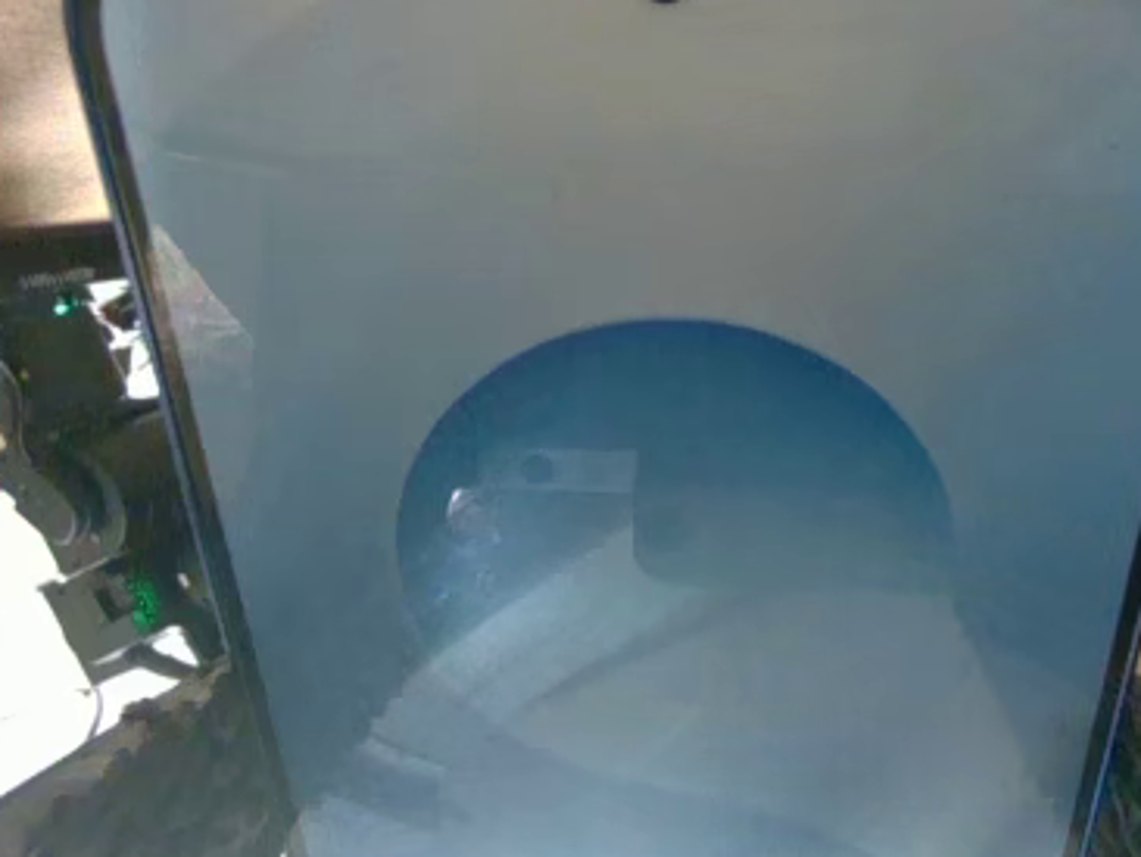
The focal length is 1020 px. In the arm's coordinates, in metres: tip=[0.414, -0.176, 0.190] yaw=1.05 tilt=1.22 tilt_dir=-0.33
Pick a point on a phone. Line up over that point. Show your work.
Phone: pixel (684, 201)
Spot straight below the gripper: (694, 721)
Gap right in the image ≈ 0.020 m
Gap up in the image ≈ 0.027 m
Image right, in the arm's axes = (cos(yaw), sin(yaw)) = (cos(1.05), sin(1.05)) = (0.498, 0.867)
Image up, in the arm's axes = (-sin(yaw), cos(yaw)) = (-0.867, 0.498)
Move = gap right * image right + gap up * image up = 0.020 * (0.498, 0.867) + 0.027 * (-0.867, 0.498) = (-0.013, 0.031) m
Goal = tip + move = (0.414, -0.176) + (-0.013, 0.031) = (0.401, -0.145) m
Length of the move = sqrt((-0.013)^2 + 0.031^2) = 0.034 m
Lined up to begin with (within 0.02 m)? 0.034 >= 0.02, so no
